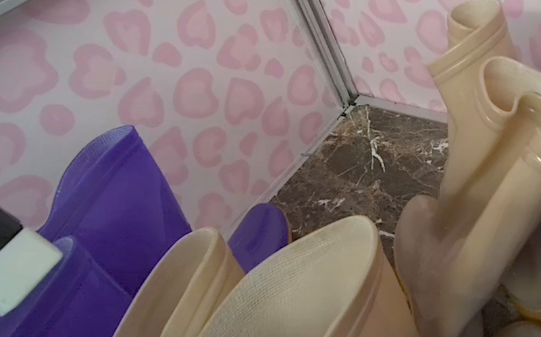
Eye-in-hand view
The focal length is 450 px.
Tell me if pixel (130, 155) is beyond 1000 mm from the camera.
Answer: no
Tell which is farther away: pixel (61, 52) or pixel (281, 262).
Answer: Checking pixel (61, 52) against pixel (281, 262), the farther from the camera turns out to be pixel (61, 52).
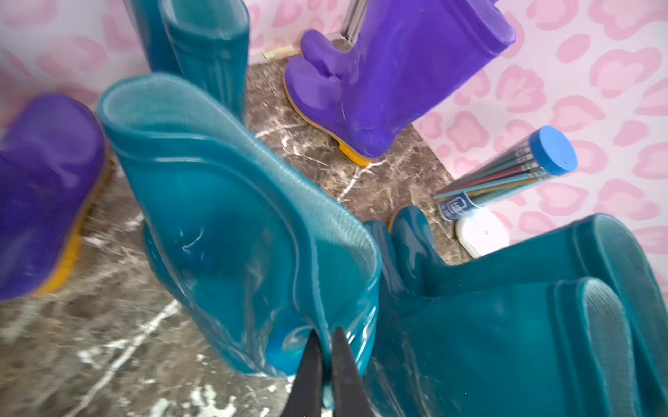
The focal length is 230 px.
Tell me if pixel (420, 95) is beyond 200 mm from the camera.
Answer: yes
Tell which is farther away: the blue-capped cylinder at (506, 173) or pixel (285, 197).
Answer: Checking the blue-capped cylinder at (506, 173) against pixel (285, 197), the farther from the camera turns out to be the blue-capped cylinder at (506, 173).
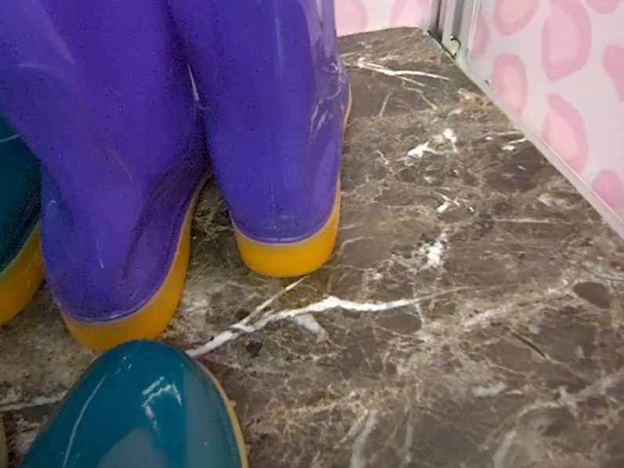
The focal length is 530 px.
Tell me if pixel (460, 262) is beyond 100 mm from the camera.
Answer: yes
Tell which is farther away: pixel (292, 139) or pixel (29, 467).
Answer: Checking pixel (292, 139) against pixel (29, 467), the farther from the camera turns out to be pixel (292, 139).
